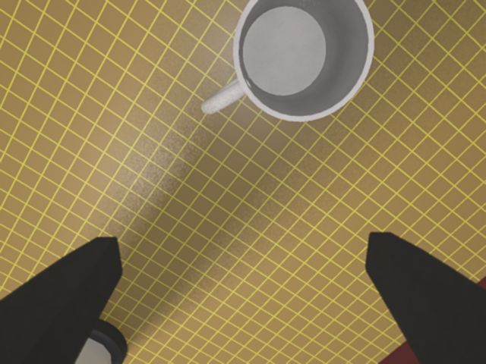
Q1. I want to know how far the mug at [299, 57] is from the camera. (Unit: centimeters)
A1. 28.6 cm

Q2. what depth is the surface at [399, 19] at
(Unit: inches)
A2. 10.9 in

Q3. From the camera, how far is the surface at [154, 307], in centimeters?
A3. 39.3 cm

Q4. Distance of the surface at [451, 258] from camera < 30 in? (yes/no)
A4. yes

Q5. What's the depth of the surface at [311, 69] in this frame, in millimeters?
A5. 289 mm

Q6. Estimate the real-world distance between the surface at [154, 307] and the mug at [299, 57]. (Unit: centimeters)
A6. 31.9 cm

